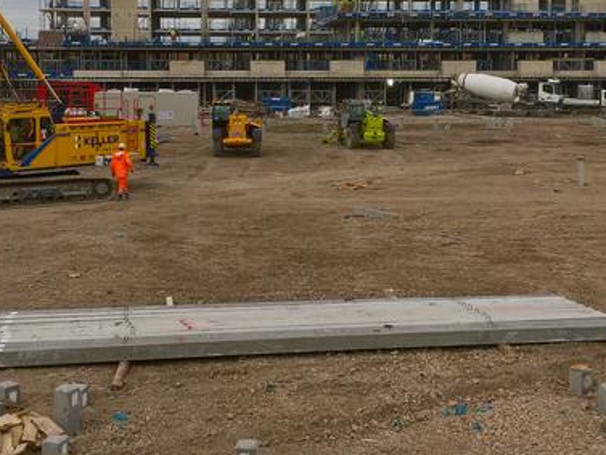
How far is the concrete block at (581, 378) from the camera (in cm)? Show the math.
Endpoints: (581, 364), (581, 396)
Real span: about 28.9 cm
Span in the image = 396 - 364 = 32 px
Focal length: about 760 px
Depth = focal length * real span / span in the image = 760 * 28.9 / 32 = 686.4 cm
